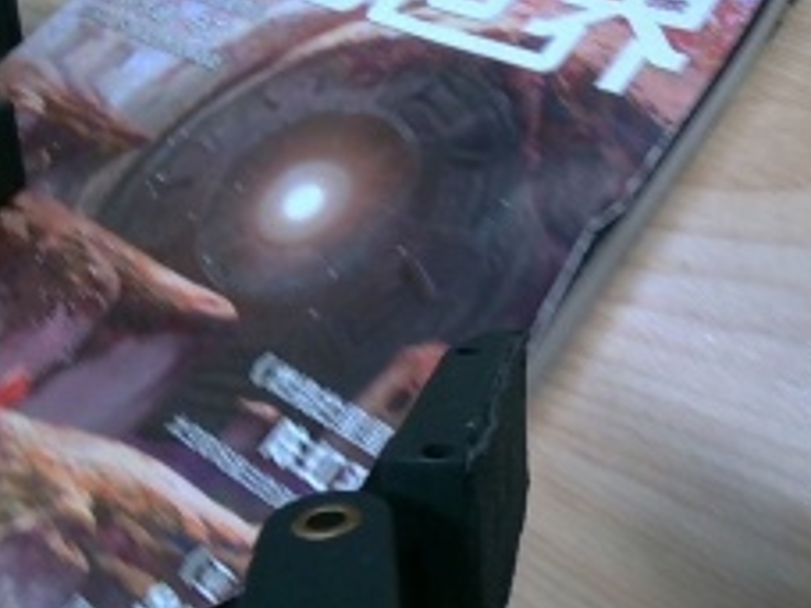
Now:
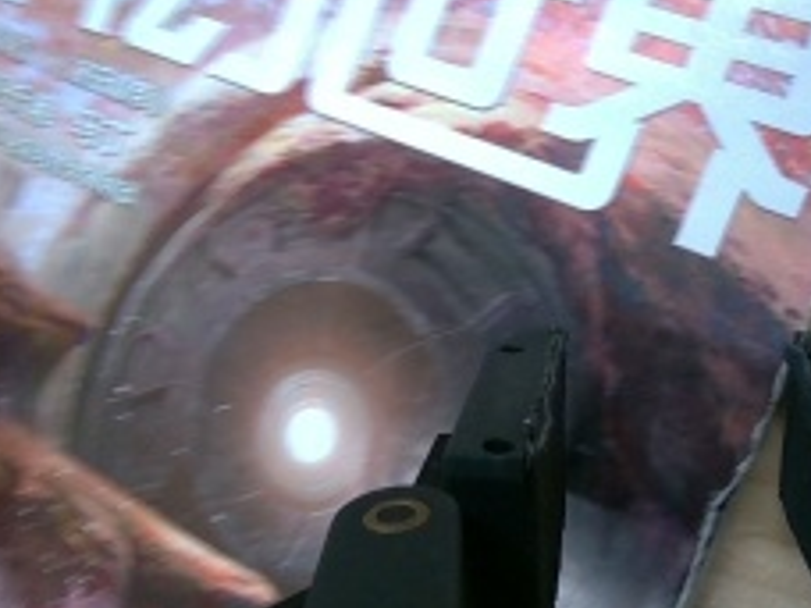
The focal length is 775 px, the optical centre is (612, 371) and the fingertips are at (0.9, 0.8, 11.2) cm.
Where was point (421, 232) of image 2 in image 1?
[424, 85]
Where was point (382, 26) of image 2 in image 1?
out of view
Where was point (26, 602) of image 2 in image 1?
[9, 322]
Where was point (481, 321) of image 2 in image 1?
[453, 132]
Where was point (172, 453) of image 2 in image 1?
[185, 216]
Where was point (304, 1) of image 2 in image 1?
out of view
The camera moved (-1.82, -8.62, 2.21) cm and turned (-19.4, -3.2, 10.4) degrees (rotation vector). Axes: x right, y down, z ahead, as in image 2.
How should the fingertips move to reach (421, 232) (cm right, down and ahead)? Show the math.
Match in image 1: (424, 85)
Lens distortion: small
Without the rotation = (424, 85) rotated by (19.4, 3.2, -10.4) degrees = (352, -215)
Parallax in y = -215 - 232 = -447 px
Pixels from centre = -215 - 371 = -586 px
Depth = (focal length * move down - pixels from centre * move ahead) / parallax = (775 * (-8.62) - (-586) * 2.21) / (-447) = (-6680.5 - (-1295.06)) / (-447) = -5385.44 / (-447) = 12.0 cm
Right of the camera = (x - centre x) * depth / focal length = (421 - 612) * 12.0 / 775 = -3.0 cm
Down from the camera = (y - centre y) * depth / focal length = (232 - 371) * 12.0 / 775 = -2.2 cm
From the fingertips = (right, down, depth) - fingertips = (-3.0, -2.2, 12.0) - (0.9, 0.8, 11.2) = (-3.9, -3.0, 0.8) cm
Between the fingers? no
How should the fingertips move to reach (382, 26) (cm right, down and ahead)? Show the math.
Match in image 1: out of view, so can't triangulate
Estimated depth ≈ 13.0 cm
Right of the camera = (x - centre x) * depth / focal length = (382 - 612) * 13.0 / 775 = -3.9 cm
Down from the camera = (y - centre y) * depth / focal length = (26 - 371) * 13.0 / 775 = -5.8 cm
From the fingertips = (right, down, depth) - fingertips = (-3.9, -5.8, 13.0) - (0.9, 0.8, 11.2) = (-4.8, -6.6, 1.8) cm
Between the fingers? no
